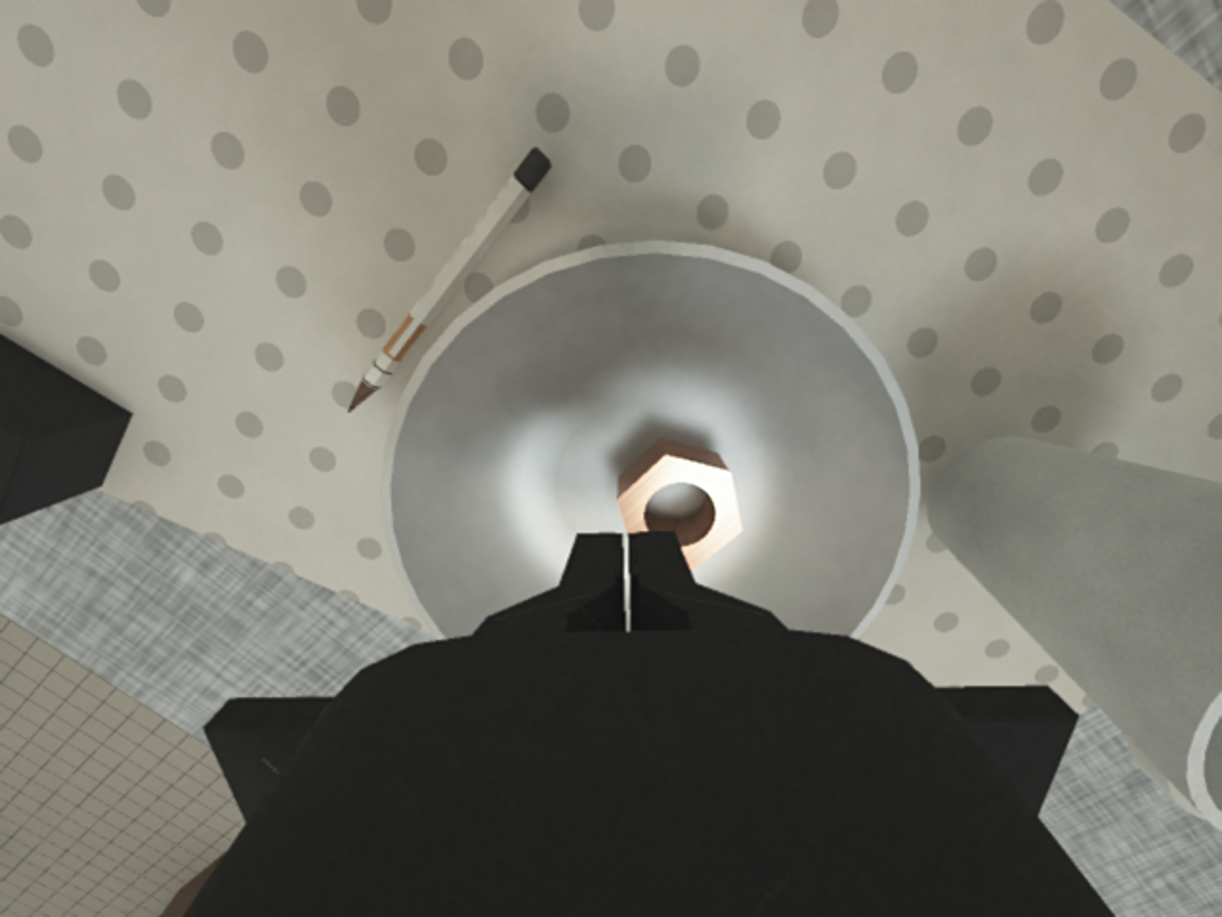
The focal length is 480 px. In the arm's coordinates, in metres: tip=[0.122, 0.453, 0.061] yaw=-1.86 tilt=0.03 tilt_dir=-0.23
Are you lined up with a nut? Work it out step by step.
Nut: pixel (682, 467)
Going straight down, the gripper lands at: (624, 470)
Gap right in the image ≈ 0.020 m
Gap up in the image ≈ 0.008 m
Image right, in the arm's axes = (cos(yaw), sin(yaw)) = (cos(-1.86), sin(-1.86)) = (-0.285, -0.958)
Image up, in the arm's axes = (-sin(yaw), cos(yaw)) = (0.958, -0.285)
Move = gap right × image right + gap up × image up = 0.020 × (-0.285, -0.958) + 0.008 × (0.958, -0.285) = (0.002, -0.021) m
Goal = tip + move = (0.122, 0.453) + (0.002, -0.021) = (0.124, 0.432) m
Length of the move = √(0.002² + (-0.021)²) = 0.021 m
Lined up (within 0.02 m)? 0.021 ≥ 0.02, so no
